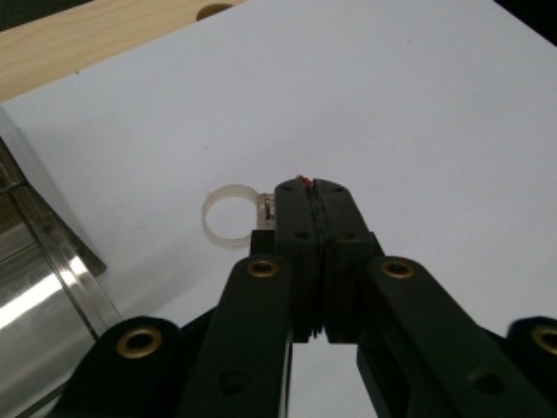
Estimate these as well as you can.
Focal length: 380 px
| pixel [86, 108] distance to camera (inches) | 10.8 |
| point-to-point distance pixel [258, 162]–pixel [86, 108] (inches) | 5.2 |
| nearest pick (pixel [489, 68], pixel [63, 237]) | pixel [63, 237] |
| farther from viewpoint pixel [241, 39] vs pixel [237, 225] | pixel [241, 39] |
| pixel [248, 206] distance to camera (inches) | 10.1 |
